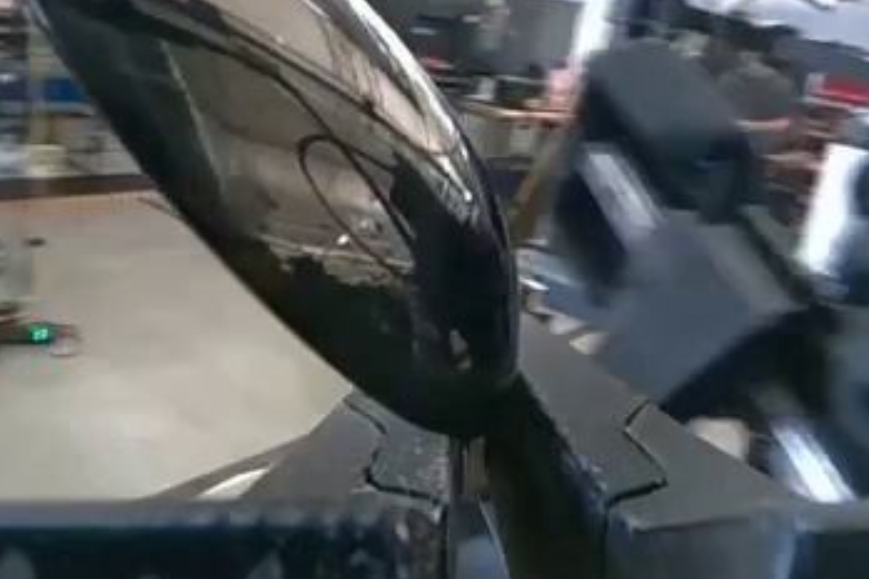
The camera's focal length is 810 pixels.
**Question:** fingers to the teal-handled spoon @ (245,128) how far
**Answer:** Roughly 54 millimetres.

